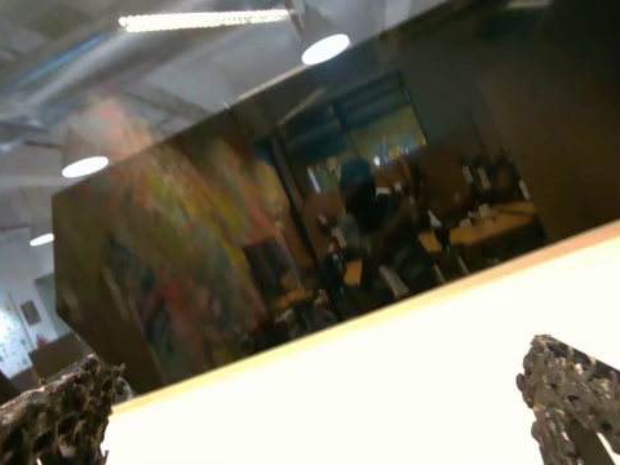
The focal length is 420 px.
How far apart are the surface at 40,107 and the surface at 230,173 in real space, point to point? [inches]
27.3 in
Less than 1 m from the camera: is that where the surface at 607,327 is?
yes
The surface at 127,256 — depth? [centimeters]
108.9 cm
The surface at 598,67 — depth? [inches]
29.6 in
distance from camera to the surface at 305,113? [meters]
1.088 m
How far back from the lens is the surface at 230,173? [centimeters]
112.4 cm
